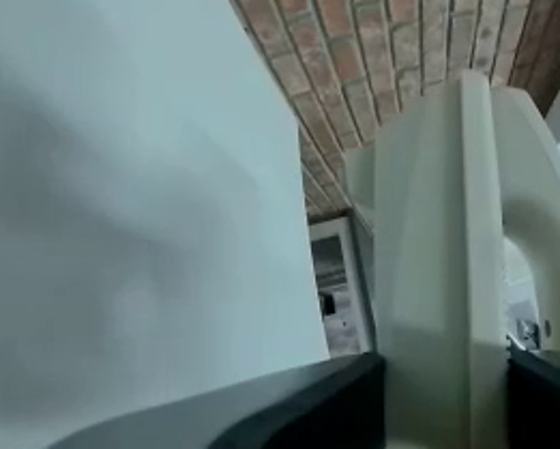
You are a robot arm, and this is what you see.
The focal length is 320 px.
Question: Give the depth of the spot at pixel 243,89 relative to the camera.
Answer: About 496 mm

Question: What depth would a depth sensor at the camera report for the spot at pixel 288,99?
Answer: About 684 mm

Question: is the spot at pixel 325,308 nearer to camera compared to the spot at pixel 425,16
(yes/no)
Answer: No

